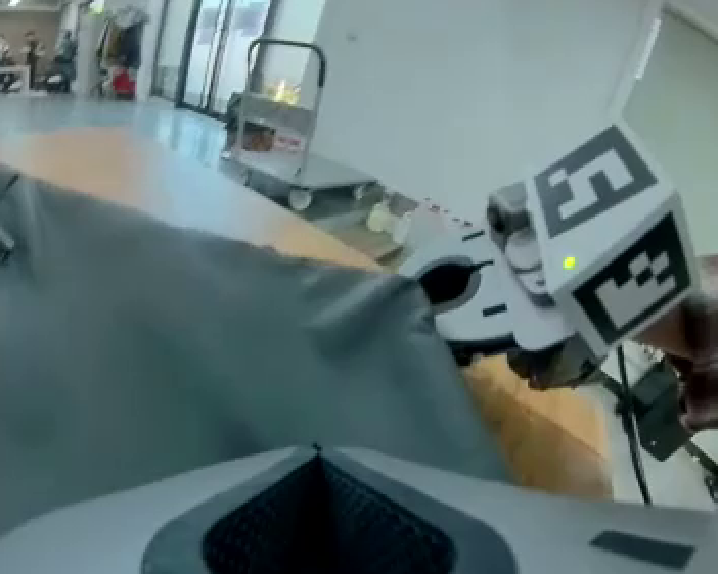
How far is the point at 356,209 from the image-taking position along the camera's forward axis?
2.239m

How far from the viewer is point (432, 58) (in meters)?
2.016

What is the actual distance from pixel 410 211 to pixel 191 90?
3.754 m

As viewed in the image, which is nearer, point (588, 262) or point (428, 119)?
point (588, 262)

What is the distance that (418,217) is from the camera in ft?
7.518

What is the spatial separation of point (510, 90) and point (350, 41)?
1355 mm

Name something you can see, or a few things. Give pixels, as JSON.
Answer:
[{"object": "grey fabric", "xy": [74, 362]}]

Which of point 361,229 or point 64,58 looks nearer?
point 361,229

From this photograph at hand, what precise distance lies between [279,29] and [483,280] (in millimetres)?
3964

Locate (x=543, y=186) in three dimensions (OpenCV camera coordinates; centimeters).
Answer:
(9.9, -5.3, 15.2)

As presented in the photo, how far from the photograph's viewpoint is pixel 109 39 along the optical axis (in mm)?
3080

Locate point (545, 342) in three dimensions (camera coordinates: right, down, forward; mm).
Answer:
(91, 26, 141)

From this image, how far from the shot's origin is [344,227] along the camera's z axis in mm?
2068

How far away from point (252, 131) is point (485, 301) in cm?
280.7

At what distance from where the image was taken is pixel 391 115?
2.303 metres

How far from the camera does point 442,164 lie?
226.0cm

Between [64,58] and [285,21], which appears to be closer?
[285,21]

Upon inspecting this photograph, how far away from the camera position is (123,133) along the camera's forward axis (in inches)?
20.18
